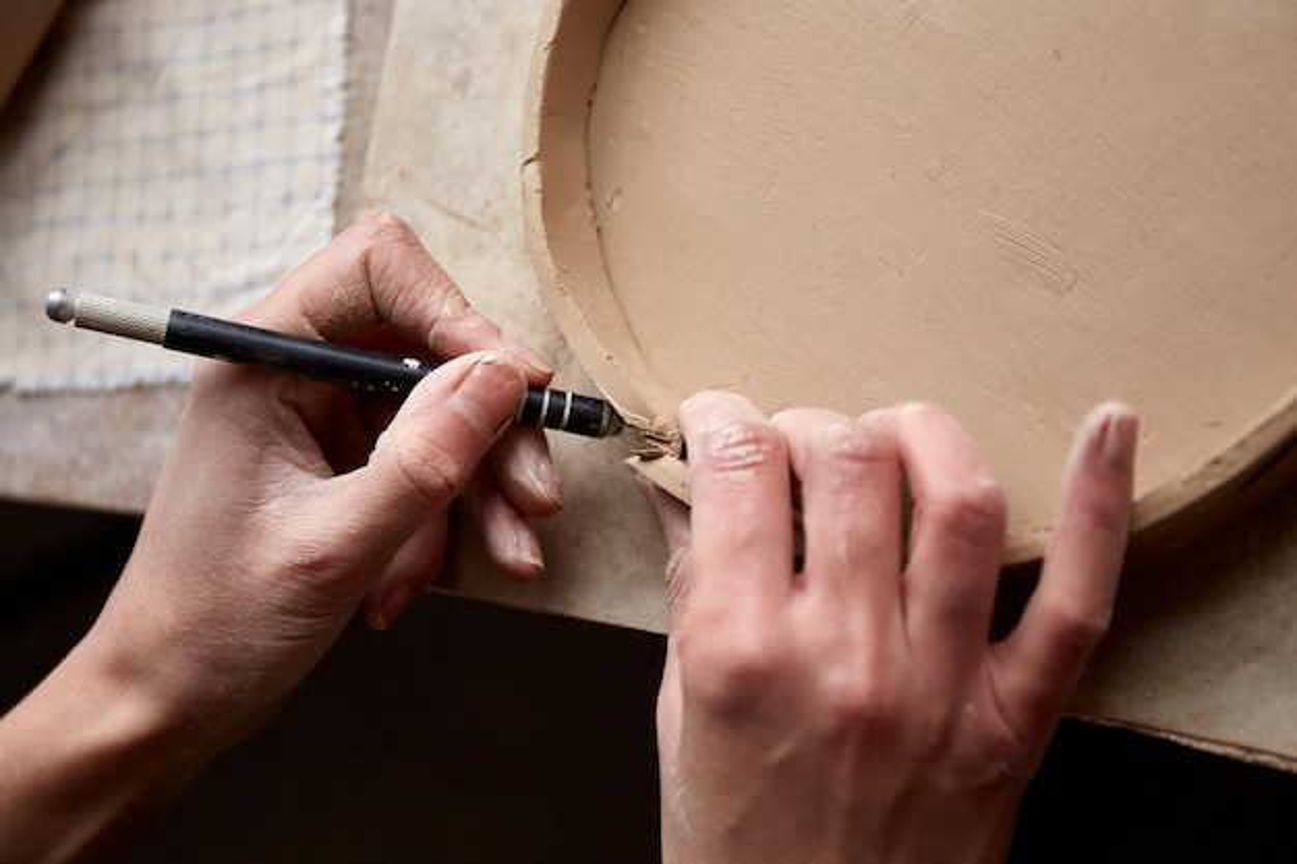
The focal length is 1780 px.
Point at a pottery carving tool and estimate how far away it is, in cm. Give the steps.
Position in the image: (307, 357)
Opposite edges: (46, 303), (622, 423)
Apparent span = sqrt((622 - 46)**2 + (423 - 303)**2) = 588 px
Real span ~ 13.5 cm
Depth = focal length * real span / apparent span = 1780 * 13.5 / 588 = 40.9 cm
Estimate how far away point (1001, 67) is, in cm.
38.5
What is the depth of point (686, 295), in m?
0.410
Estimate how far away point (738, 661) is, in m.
0.351
